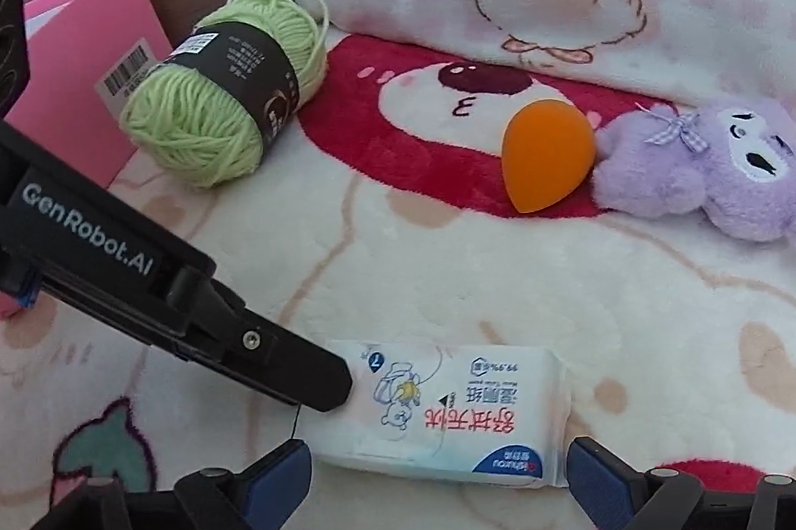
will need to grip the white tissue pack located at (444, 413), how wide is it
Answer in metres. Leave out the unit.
0.037
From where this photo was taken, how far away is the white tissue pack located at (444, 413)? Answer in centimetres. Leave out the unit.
13.9
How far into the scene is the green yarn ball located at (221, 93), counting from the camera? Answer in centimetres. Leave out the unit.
20.4
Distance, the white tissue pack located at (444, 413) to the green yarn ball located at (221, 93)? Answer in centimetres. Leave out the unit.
17.8
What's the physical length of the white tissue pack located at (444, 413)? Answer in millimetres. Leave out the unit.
62
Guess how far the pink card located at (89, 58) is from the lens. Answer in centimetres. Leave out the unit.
21.6
